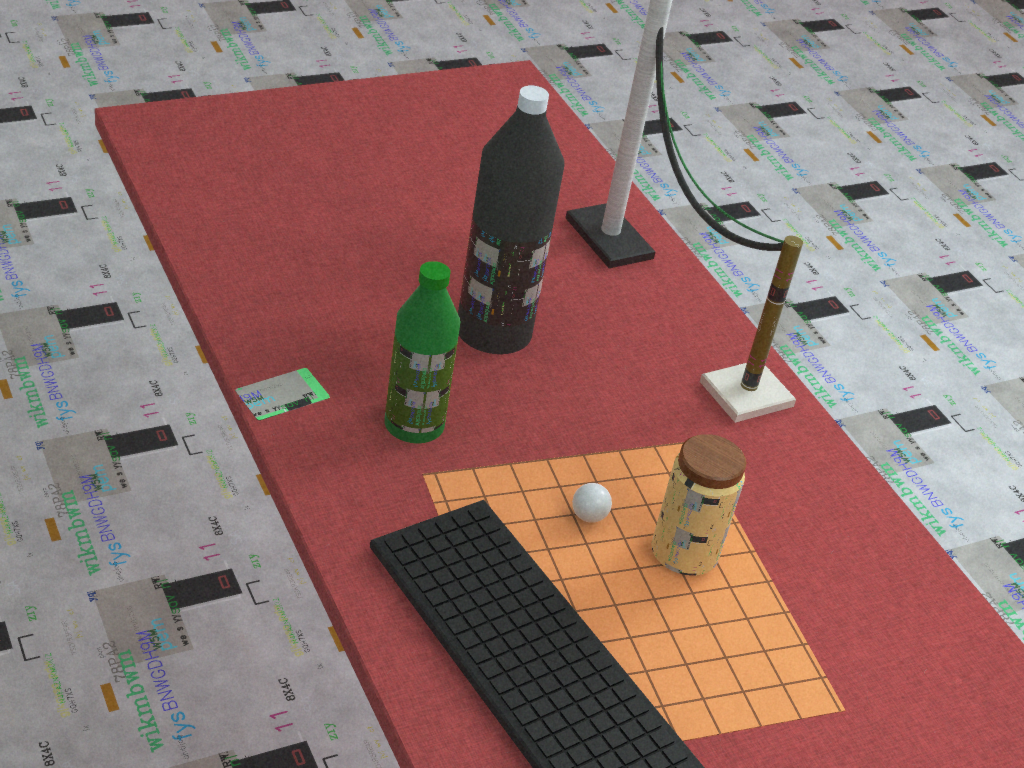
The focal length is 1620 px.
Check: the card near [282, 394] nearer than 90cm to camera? No.
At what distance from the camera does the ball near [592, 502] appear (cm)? 161cm.
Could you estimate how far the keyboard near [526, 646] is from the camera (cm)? 148cm.
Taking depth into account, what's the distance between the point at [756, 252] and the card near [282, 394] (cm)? 168cm.
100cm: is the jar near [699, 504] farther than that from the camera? Yes.
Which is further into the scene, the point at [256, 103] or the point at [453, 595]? The point at [256, 103].
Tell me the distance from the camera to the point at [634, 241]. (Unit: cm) 200cm.
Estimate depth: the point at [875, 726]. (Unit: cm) 149cm.
